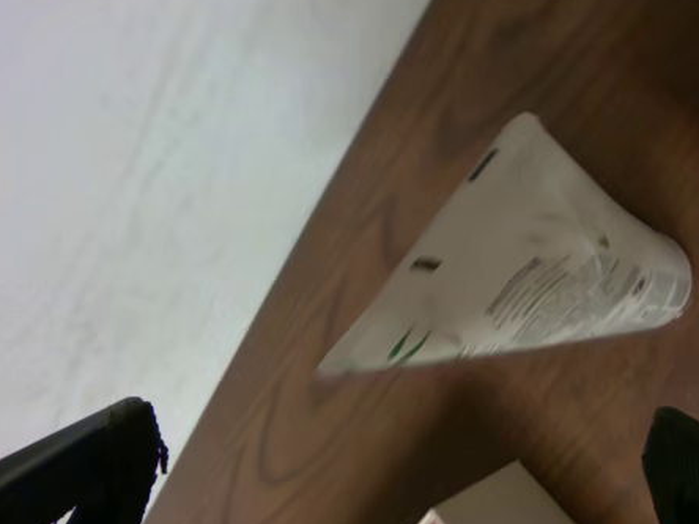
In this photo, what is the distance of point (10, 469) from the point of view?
69mm

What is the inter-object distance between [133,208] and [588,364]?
0.30 metres

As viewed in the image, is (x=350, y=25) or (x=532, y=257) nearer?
(x=532, y=257)

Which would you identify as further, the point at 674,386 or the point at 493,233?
the point at 674,386

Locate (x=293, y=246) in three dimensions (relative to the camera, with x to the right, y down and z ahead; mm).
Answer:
(-48, -14, 458)

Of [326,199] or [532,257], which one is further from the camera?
[326,199]

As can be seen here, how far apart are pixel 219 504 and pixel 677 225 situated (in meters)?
0.47

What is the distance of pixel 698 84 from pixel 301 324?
1.087ft

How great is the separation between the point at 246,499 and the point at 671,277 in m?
0.42

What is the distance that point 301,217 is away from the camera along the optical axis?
1.452 feet

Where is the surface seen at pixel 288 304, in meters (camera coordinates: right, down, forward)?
(-0.052, 0.037, 0.459)

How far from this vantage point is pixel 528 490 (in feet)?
0.93

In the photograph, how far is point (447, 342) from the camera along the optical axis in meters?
0.14

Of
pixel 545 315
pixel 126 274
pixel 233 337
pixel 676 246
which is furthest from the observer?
pixel 233 337

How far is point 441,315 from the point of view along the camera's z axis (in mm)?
125

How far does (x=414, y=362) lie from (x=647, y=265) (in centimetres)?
9.4

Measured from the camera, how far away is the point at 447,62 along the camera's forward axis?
13.95 inches

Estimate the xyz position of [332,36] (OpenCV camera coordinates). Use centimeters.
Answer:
(-1.0, -15.4, 34.9)

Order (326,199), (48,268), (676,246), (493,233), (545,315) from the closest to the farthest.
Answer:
(493,233)
(545,315)
(676,246)
(48,268)
(326,199)

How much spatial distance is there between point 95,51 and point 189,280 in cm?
18.8

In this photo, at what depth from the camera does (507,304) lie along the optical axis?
5.22 inches

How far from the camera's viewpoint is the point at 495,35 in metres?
0.33

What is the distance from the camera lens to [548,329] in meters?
0.15
